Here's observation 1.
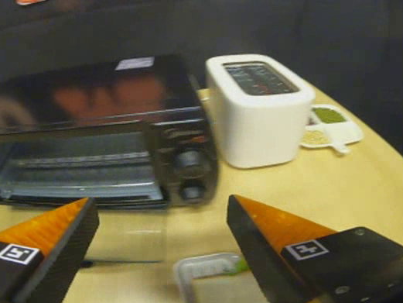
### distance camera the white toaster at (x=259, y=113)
It's about 0.334 m away.

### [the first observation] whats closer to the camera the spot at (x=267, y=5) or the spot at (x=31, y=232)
The spot at (x=31, y=232) is the nearer one.

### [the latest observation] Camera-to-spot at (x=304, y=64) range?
Roughly 0.719 m from the viewpoint.

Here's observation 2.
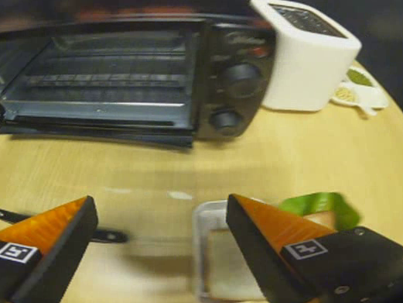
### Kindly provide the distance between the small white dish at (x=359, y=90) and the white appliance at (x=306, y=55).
My estimate is 0.240 m.

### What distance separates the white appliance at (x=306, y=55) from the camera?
The white appliance at (x=306, y=55) sits about 0.284 m away.

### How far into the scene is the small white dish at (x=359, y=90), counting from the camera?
About 0.429 m from the camera.

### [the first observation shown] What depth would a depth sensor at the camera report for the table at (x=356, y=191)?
I'd say 0.362 m.

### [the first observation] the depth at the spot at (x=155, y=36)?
Maybe 0.589 m.

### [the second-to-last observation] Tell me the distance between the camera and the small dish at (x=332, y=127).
Around 0.484 m.

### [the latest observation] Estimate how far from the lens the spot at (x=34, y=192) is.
Its depth is about 0.268 m.

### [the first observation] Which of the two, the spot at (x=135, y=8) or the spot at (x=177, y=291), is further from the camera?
The spot at (x=135, y=8) is deeper.

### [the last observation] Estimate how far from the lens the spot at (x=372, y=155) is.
Looks like 0.347 m.

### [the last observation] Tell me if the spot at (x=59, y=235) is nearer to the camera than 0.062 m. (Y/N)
N.

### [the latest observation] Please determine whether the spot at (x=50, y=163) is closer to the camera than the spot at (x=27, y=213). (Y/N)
N.

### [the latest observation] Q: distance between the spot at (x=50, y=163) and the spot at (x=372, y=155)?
Approximately 0.484 m.

